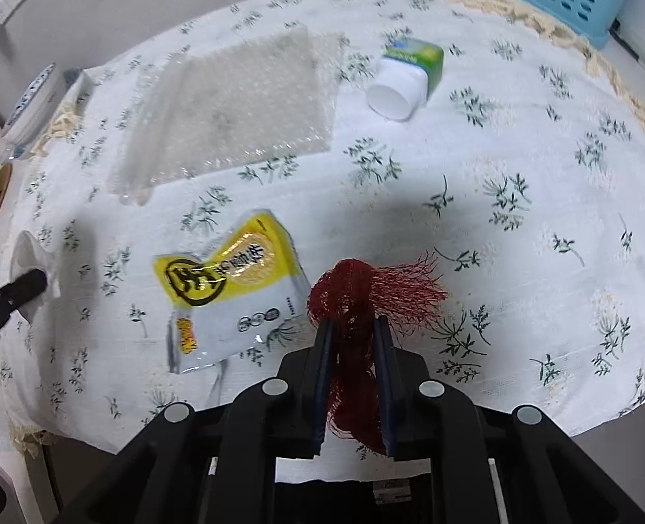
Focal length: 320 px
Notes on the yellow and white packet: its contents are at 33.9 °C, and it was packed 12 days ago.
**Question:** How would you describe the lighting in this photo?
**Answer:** The scene is fairly evenly lit, with soft shadows on the tablecloth.

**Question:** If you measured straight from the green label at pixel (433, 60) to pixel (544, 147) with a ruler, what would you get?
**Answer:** Around 11.1 centimeters

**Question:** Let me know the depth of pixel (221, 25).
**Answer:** Around 33.0 centimeters

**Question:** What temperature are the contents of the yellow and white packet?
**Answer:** 33.9 °C

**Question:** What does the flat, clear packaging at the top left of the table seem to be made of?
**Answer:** plastic bubble wrap

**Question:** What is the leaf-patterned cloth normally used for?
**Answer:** covering a table

